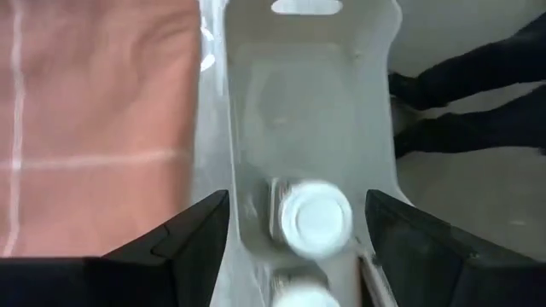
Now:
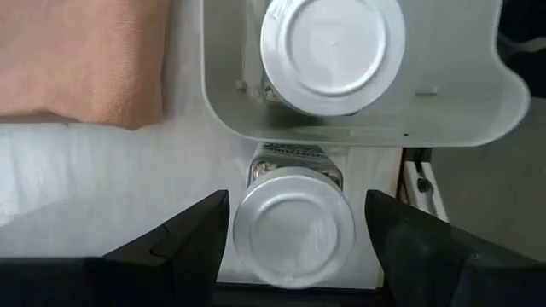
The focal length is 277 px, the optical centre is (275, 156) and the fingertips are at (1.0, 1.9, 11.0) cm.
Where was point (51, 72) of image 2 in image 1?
[101, 224]
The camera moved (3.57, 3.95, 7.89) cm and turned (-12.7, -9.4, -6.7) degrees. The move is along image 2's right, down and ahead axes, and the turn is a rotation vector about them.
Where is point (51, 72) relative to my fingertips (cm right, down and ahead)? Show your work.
Match in image 1: (101, 224)
Lens distortion: small
Without the rotation = (101, 224) rotated by (12.7, 9.4, 6.7) degrees = (159, 142)
Disparity in x = 159 - 51 = 108 px
Pixels from centre = 159 - 275 = -116 px
Depth = (focal length × move right - pixels from centre × move ahead) / disparity = (277 × 3.57 - (-116) × 7.89) / 108 = (988.89 - (-915.24)) / 108 = 1904.13 / 108 = 17.6 cm
Right of the camera ≈ -14.4 cm
Down from the camera ≈ -5.4 cm
From the fingertips = (right, down, depth) - fingertips = (-14.4, -5.4, 17.6) - (1.0, 1.9, 11.0) = (-15.4, -7.3, 6.6) cm
Between the fingers? no
